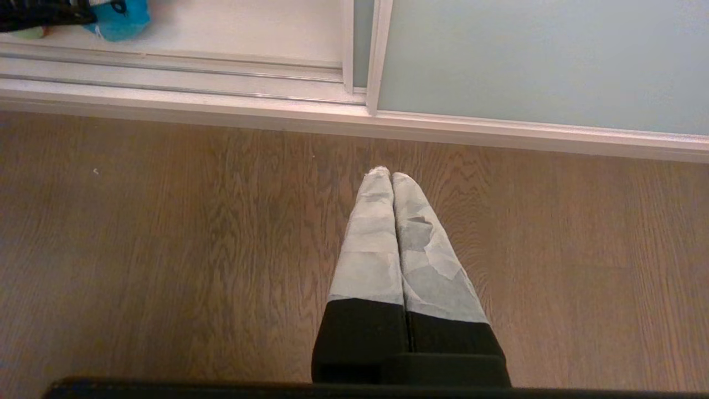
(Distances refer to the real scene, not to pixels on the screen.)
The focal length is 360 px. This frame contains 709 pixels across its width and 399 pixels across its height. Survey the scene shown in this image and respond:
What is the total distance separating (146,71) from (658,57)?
32.40 inches

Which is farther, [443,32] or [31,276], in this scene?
[31,276]

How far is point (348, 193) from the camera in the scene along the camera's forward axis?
27.50 inches

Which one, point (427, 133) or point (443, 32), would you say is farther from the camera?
point (427, 133)

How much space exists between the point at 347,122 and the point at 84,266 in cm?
55.4

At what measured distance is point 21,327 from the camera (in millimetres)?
611

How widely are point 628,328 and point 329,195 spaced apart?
63.4cm

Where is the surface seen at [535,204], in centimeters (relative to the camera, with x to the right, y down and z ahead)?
(37.9, 0.4, 73.7)

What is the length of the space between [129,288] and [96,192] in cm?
19.9

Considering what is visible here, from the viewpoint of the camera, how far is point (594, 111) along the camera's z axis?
1.970 feet

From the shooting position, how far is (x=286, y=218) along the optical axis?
0.677m

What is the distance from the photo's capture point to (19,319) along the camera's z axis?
614 mm

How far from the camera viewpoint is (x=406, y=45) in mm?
468

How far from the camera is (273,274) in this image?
25.65 inches

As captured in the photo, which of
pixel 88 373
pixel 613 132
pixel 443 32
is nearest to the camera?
pixel 443 32

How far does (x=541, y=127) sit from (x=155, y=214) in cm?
75.0

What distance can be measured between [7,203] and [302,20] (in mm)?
657

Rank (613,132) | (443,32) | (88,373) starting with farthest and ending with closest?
1. (613,132)
2. (88,373)
3. (443,32)

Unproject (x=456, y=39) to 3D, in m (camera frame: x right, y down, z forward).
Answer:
(0.131, -0.211, 0.453)

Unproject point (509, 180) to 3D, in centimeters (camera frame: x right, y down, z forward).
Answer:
(32.8, -4.7, 74.7)

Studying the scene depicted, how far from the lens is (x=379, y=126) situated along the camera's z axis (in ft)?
2.307

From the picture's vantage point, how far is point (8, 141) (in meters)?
0.686
